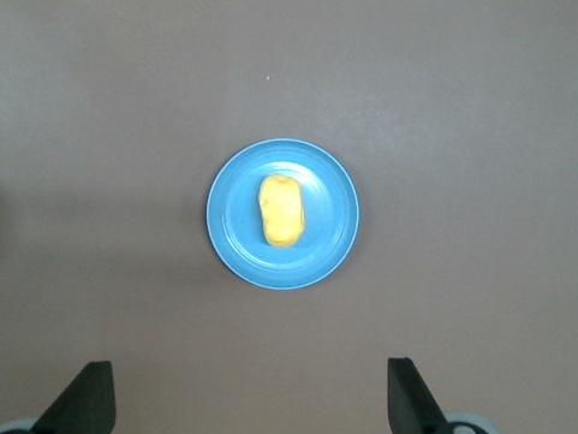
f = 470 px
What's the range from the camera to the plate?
62cm
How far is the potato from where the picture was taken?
58cm
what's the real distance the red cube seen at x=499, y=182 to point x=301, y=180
No red cube in this image
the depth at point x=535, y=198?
63cm
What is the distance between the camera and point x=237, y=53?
60cm
